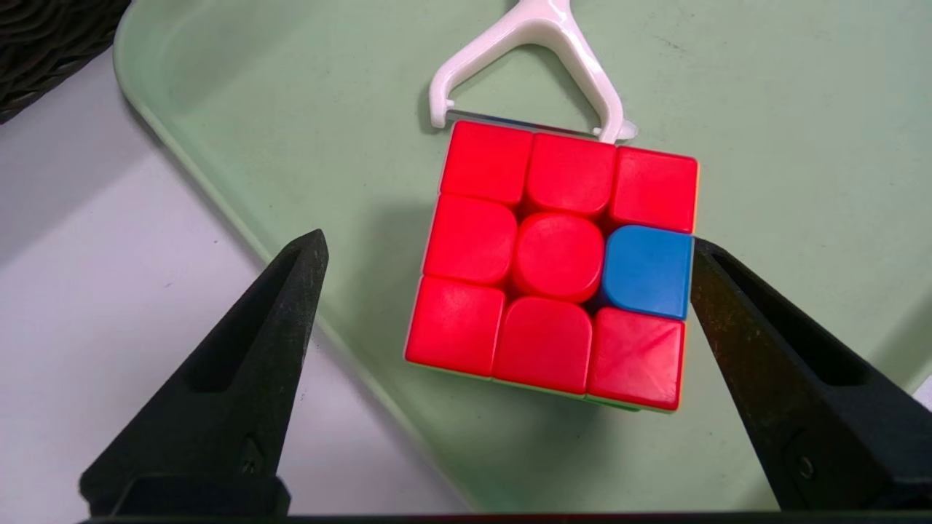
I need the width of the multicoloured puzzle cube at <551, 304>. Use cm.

5.4 cm.

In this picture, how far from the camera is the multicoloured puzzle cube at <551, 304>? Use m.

0.095 m.

